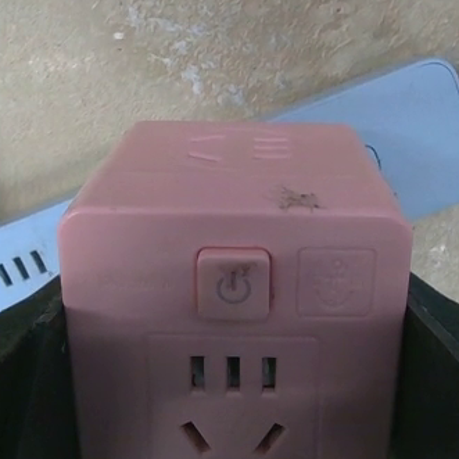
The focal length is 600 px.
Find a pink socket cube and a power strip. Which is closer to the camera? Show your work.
Pink socket cube: pixel (236, 237), depth ≈ 9.7 cm
Power strip: pixel (404, 106), depth ≈ 17.2 cm
Compare the depths: 9.7 < 17.2
Closer: pink socket cube
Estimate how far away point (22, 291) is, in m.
0.19
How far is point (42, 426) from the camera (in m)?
0.09
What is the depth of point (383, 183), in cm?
11.1
